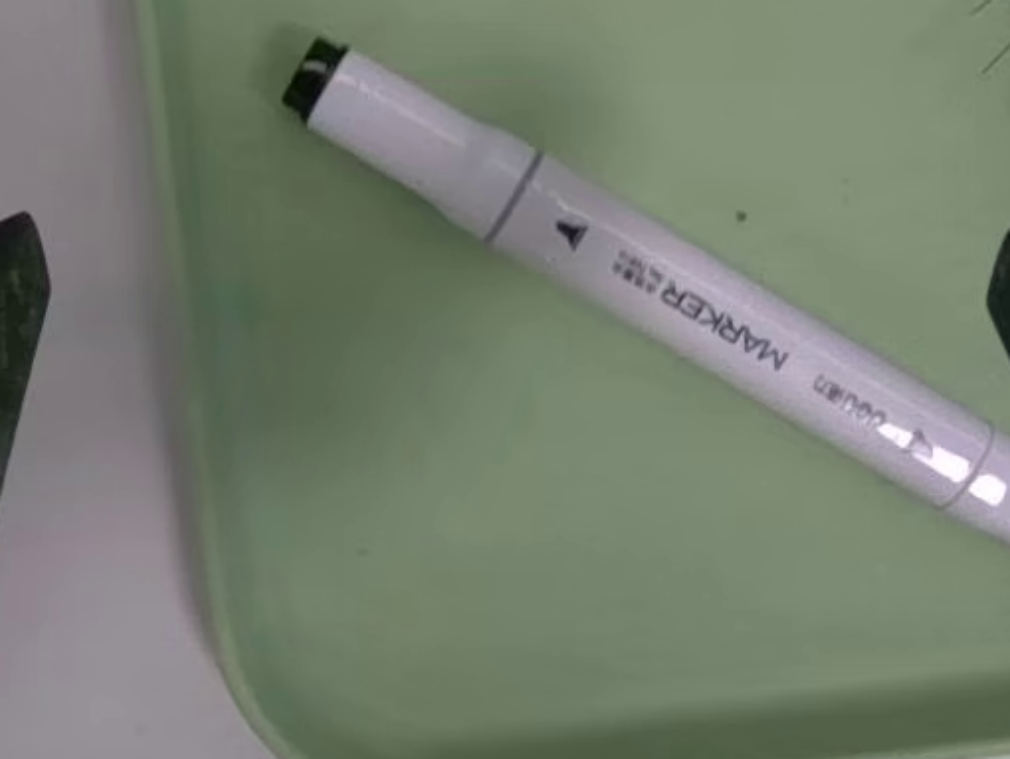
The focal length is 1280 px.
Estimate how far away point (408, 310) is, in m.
0.202
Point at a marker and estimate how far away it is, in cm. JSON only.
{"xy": [698, 322], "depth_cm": 18.7}
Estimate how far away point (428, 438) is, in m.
0.204
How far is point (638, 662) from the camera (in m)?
0.207
